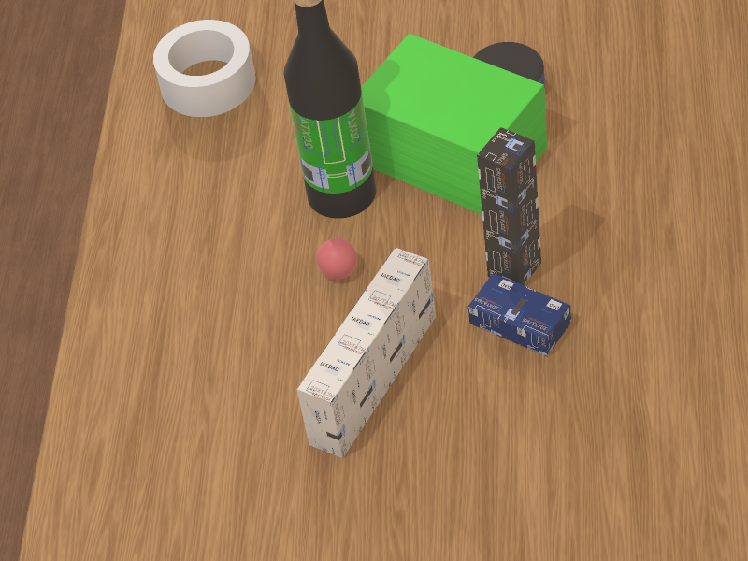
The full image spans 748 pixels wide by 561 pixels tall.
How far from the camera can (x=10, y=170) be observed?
3.502 metres

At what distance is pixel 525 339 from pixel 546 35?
458 millimetres

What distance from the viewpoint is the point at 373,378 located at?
190.1 cm

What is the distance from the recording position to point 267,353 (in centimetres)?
199.2

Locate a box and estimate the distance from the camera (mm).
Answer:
(366, 352), 1866 mm

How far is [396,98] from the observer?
2072 millimetres

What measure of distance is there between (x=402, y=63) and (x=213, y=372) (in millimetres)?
401

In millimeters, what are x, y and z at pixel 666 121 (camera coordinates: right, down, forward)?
(322, -176, 2145)

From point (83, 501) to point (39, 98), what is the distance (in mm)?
1837

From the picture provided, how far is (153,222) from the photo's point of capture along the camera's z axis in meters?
2.126

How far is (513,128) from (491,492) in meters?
0.407

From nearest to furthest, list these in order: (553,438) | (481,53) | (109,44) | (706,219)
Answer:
(553,438) < (706,219) < (481,53) < (109,44)

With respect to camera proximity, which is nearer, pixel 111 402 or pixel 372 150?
pixel 111 402

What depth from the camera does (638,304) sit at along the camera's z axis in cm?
198.4

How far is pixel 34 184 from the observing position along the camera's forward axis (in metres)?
3.473

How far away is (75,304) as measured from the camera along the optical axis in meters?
2.062

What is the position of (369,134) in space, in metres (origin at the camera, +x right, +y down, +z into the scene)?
(-0.005, -0.158, 2.099)

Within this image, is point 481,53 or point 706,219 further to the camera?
point 481,53
